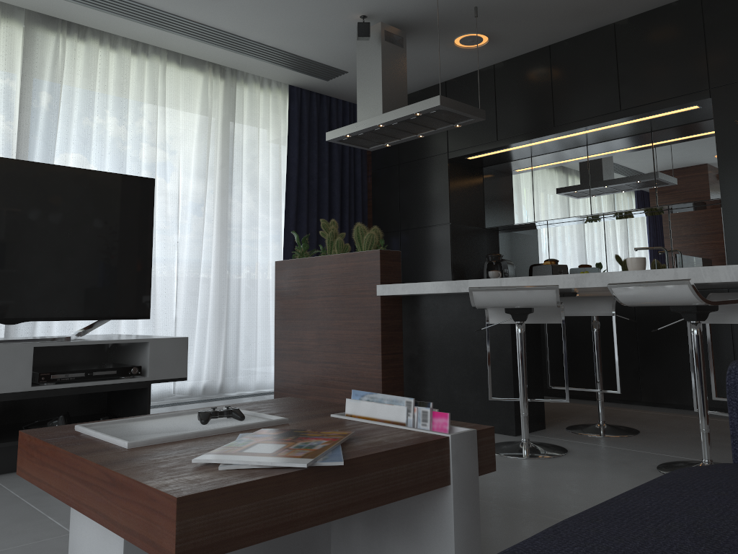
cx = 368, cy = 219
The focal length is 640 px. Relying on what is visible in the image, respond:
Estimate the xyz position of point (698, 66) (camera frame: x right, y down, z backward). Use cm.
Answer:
(203, -95, -393)

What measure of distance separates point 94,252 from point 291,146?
106 inches

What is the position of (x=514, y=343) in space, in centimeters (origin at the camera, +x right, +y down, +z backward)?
(73, 62, -319)

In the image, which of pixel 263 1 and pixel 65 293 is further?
pixel 263 1

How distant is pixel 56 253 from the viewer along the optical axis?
2853 millimetres

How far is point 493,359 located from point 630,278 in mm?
932

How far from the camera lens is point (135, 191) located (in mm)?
3139

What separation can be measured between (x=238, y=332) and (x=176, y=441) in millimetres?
3649

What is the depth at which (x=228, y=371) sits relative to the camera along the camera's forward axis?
486cm

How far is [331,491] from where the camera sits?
3.76 ft

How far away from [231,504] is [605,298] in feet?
8.27

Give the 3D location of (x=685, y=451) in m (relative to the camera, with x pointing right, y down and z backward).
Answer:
(1.36, 0.99, -2.74)

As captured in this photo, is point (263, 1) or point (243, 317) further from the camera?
point (243, 317)

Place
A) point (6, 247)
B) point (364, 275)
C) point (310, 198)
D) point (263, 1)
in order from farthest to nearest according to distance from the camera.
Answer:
point (310, 198) > point (263, 1) > point (364, 275) > point (6, 247)

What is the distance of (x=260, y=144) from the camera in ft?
17.6

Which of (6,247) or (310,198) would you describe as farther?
(310,198)

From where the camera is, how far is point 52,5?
4022 millimetres

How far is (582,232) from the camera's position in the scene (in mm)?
5117

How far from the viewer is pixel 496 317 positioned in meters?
3.10

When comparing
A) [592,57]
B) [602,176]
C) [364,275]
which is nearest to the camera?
[364,275]

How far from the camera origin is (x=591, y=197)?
488 cm

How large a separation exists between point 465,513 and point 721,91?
340cm

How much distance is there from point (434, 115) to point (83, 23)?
244 cm
